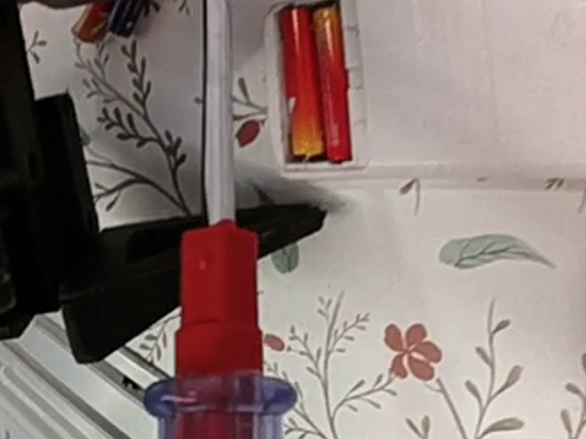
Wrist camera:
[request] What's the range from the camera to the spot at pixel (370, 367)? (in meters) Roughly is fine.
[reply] around 0.18 meters
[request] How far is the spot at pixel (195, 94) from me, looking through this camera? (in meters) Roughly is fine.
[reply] around 0.21 meters
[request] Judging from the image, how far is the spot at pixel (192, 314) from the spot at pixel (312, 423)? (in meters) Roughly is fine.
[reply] around 0.12 meters
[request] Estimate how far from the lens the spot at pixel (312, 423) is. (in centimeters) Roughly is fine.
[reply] around 20 centimeters
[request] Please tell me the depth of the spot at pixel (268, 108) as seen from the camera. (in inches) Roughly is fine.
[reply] around 7 inches
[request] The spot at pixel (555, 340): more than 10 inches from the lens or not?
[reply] no
